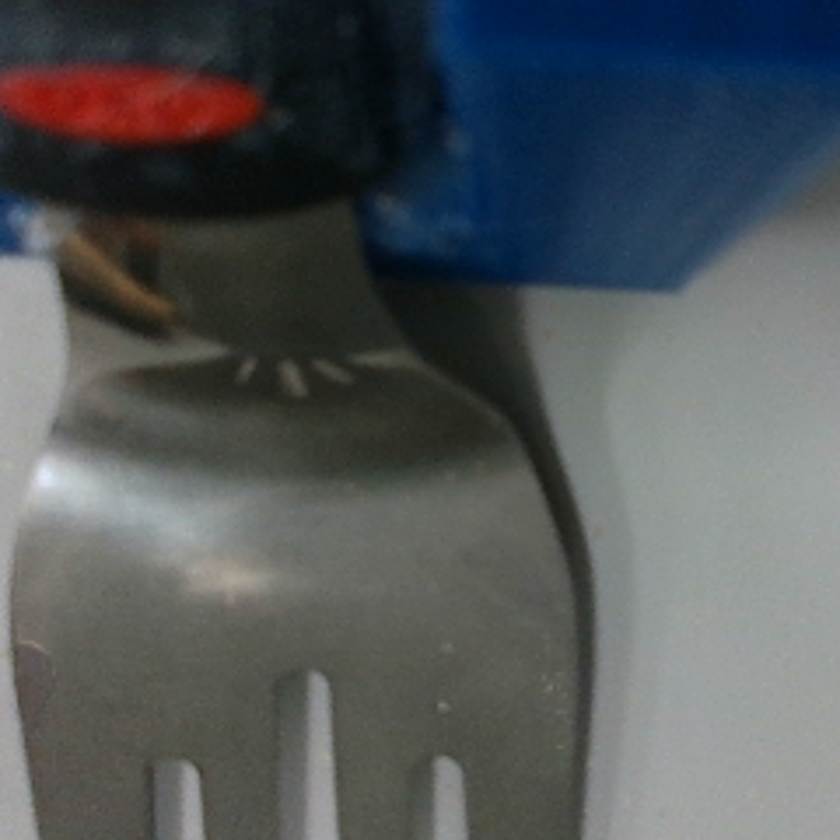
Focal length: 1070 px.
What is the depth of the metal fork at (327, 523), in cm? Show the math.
True size ≈ 3.8 cm
Opposite edges: (22, 523), (551, 523)
Size in pixels = 551 − 22 = 529 px
Depth = focal length × true size ÷ size in pixels = 1070 × 3.8 ÷ 529 = 7.7 cm
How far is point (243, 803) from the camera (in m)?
0.086
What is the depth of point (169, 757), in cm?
8.4
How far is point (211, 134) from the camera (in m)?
0.040
